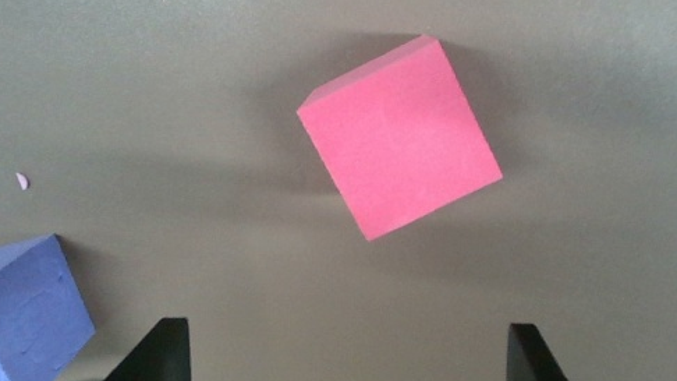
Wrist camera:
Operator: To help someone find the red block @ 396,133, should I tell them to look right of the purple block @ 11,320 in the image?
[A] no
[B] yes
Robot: [B]
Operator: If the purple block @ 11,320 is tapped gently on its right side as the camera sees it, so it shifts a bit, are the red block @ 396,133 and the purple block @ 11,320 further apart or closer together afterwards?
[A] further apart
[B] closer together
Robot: [A]
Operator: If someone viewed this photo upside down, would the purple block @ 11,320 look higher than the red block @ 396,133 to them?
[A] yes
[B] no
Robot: [A]
